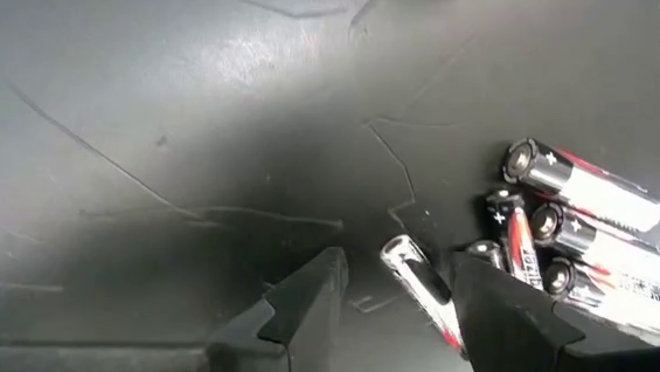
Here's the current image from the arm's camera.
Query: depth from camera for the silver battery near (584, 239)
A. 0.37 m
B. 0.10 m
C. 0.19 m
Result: B. 0.10 m
